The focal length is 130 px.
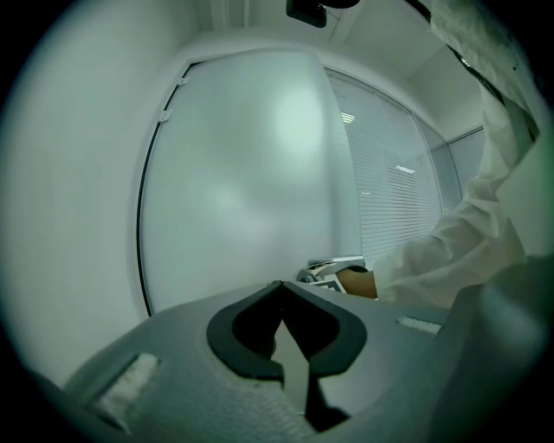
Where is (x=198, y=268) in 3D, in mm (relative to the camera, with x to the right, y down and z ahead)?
(-326, 200, 469)

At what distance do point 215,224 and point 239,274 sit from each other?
0.734 feet

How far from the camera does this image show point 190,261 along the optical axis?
18.38 inches

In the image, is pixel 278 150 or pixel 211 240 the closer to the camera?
pixel 211 240

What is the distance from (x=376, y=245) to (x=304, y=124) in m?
0.747

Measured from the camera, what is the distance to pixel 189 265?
0.465m

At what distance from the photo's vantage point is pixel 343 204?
568mm

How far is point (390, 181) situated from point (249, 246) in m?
0.882

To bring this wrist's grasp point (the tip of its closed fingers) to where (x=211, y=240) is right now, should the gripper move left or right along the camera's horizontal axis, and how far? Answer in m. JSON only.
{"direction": "left", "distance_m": 0.276}

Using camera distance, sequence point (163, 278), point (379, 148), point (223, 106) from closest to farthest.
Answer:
point (163, 278) < point (223, 106) < point (379, 148)

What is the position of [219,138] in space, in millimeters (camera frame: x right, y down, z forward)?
(-283, -395, 537)

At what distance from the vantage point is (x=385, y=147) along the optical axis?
0.668 meters

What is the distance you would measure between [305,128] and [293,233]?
55.0 cm

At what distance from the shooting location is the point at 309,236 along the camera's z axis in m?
0.544

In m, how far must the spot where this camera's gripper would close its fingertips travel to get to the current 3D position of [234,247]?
0.435

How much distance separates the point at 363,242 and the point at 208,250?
0.706 meters

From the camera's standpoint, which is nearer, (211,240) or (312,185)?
(211,240)

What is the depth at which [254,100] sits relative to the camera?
58.4 cm

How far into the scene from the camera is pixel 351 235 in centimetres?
56.1

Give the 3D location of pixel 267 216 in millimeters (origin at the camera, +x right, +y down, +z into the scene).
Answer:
(-43, -13, 530)

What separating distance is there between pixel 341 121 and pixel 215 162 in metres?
0.748

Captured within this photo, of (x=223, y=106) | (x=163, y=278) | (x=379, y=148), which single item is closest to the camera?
(x=163, y=278)

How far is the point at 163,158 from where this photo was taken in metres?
0.488

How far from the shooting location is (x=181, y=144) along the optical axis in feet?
1.669

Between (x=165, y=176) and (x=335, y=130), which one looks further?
(x=335, y=130)

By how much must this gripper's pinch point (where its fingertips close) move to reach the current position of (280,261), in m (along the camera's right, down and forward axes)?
(0.002, 0.118, 0.408)

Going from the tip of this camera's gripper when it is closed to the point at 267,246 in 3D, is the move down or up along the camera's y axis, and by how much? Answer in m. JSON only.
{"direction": "down", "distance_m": 0.052}
